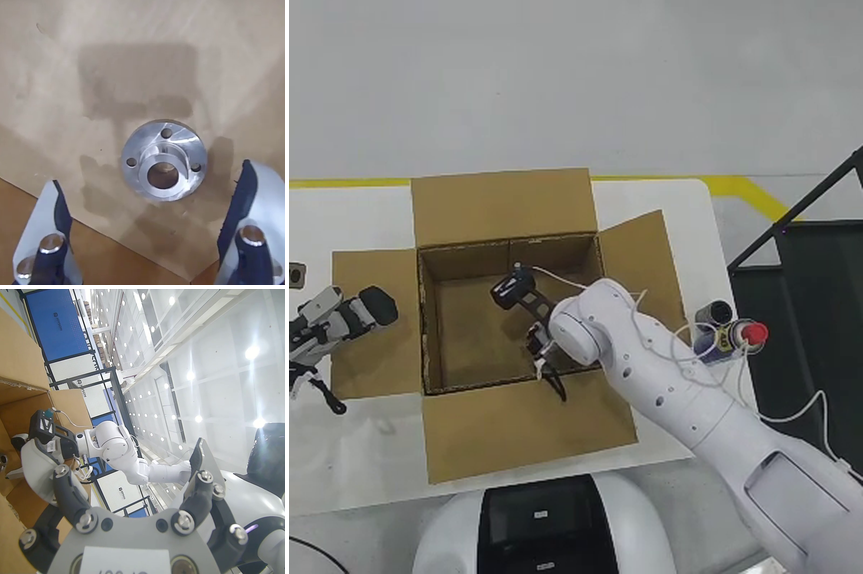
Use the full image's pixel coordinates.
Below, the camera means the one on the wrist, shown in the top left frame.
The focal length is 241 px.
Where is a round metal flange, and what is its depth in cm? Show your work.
Pixel: (165, 165)
Edge pixels: (121, 160), (206, 160)
Apparent span = 206 − 121 = 85 px
Physical span ≈ 5.5 cm
Depth = focal length × physical span ÷ apparent span = 241 × 5.5 ÷ 85 = 15.6 cm
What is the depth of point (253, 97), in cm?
14.0
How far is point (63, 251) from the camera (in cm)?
8.4
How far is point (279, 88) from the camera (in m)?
0.14
